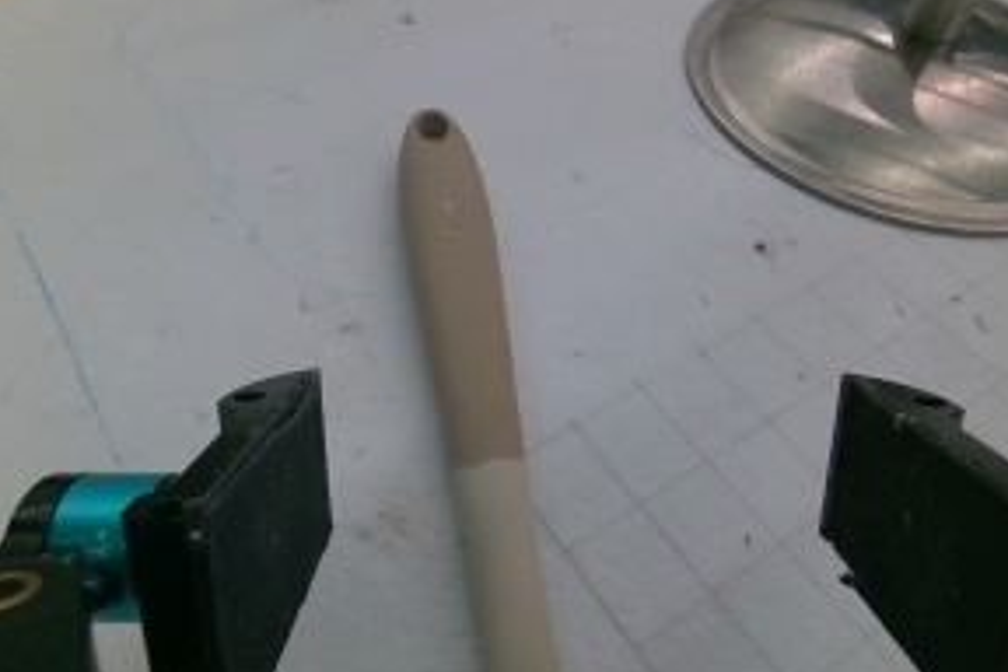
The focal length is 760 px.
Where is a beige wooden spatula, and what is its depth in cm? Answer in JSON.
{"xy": [481, 404], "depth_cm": 16.8}
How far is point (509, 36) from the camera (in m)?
0.27
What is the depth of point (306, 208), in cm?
21.5
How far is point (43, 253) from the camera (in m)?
0.20
